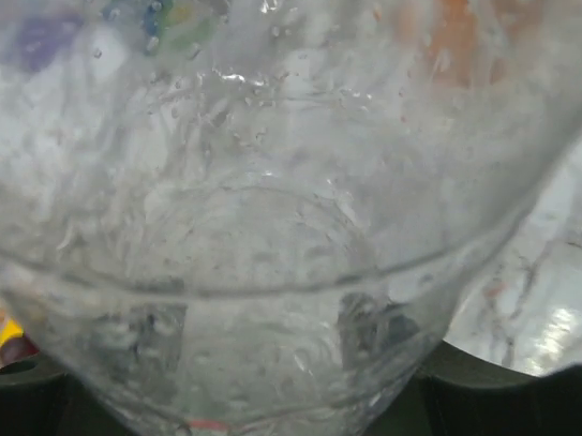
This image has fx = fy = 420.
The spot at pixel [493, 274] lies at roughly 23.9 cm from the camera.
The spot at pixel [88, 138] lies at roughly 36.7 cm from the camera.
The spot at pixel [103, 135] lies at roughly 36.7 cm from the camera.
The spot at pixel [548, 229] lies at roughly 23.1 cm from the camera.
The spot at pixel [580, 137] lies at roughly 22.8 cm from the camera.
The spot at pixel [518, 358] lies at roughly 23.2 cm from the camera.
